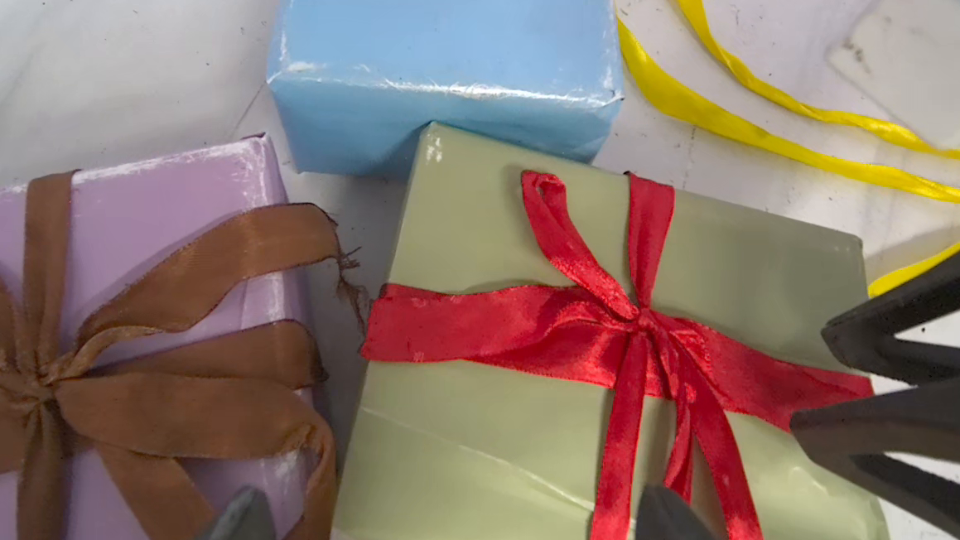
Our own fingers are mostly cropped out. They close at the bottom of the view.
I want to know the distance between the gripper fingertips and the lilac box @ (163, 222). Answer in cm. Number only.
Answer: 13.3
